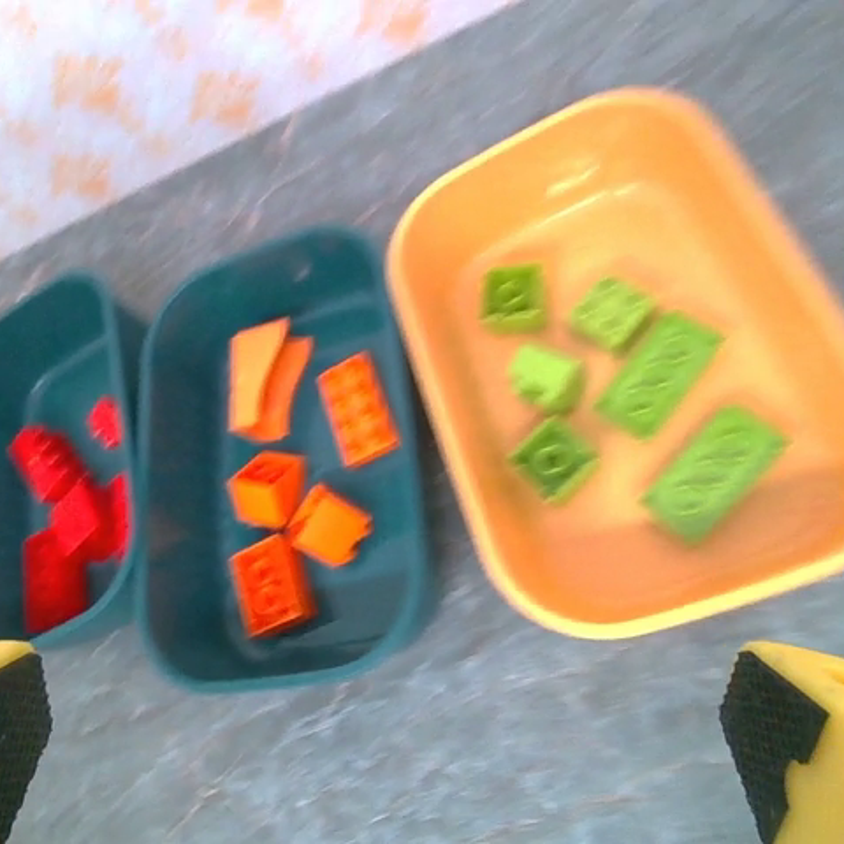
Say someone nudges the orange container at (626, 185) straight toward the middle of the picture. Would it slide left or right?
left
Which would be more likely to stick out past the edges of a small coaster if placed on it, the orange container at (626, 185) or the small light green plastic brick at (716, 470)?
the orange container
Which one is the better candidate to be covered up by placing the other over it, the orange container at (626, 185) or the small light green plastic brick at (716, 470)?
the small light green plastic brick
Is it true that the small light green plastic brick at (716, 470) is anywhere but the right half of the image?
no
